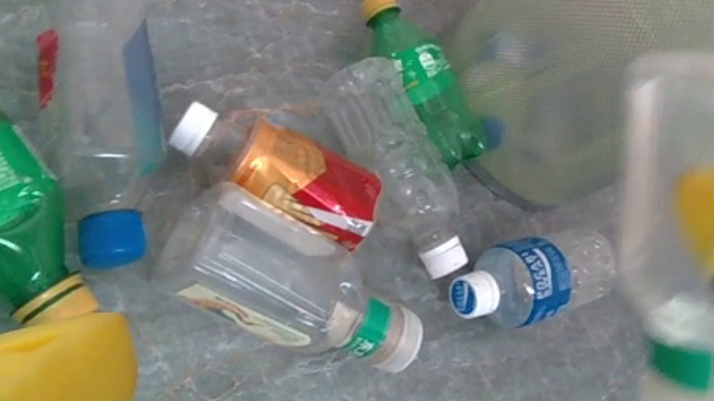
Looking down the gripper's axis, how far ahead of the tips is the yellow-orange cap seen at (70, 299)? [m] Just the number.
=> 0.142
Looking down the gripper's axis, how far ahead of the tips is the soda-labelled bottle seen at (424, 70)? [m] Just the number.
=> 0.386
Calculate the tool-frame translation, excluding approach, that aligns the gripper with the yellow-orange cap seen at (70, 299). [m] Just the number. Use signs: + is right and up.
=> [-0.164, -0.126]
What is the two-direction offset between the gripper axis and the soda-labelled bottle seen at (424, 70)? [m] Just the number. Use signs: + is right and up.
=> [-0.008, -0.112]
